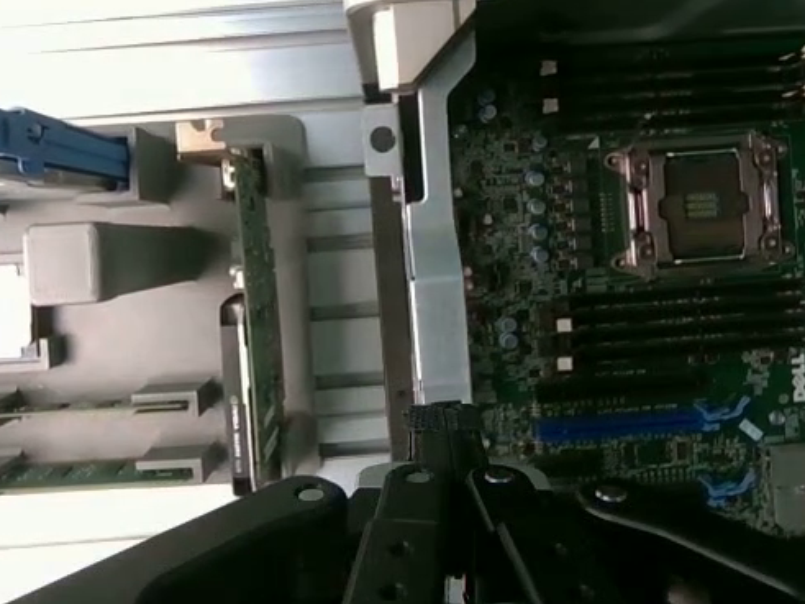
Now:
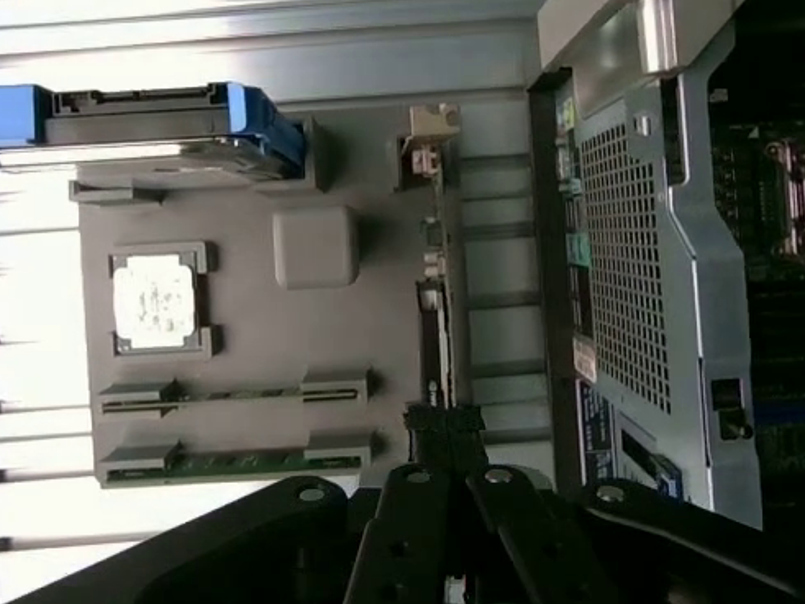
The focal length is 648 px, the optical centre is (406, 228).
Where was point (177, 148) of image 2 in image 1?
out of view
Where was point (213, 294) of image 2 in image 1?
[54, 305]
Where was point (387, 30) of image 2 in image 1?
[232, 41]
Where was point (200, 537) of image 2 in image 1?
on the gripper
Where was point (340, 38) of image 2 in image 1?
[185, 49]
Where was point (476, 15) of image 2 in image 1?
[321, 25]
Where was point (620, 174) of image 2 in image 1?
hidden
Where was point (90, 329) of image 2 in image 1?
out of view
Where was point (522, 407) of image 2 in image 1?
[366, 419]
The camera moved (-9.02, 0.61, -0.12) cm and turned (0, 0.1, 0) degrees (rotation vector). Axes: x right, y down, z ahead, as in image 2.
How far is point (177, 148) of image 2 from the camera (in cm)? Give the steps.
Match in image 1: out of view, so can't triangulate
Estimated depth: about 22.3 cm
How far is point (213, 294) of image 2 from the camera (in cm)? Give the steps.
Match in image 1: (54, 305)
Lens distortion: small
Without the rotation = (54, 305) rotated by (0, -0.1, 0) degrees = (53, 305)
Parallax in x = 53 - 213 = -160 px
Pixels from centre = 53 - 406 = -353 px
Depth = (focal length * move right - pixels from centre * move ahead) / parallax = (648 * (-9.02) - (-353) * (-0.12)) / (-160) = (-5844.96 - 42.36) / (-160) = -5887.32 / (-160) = 36.8 cm
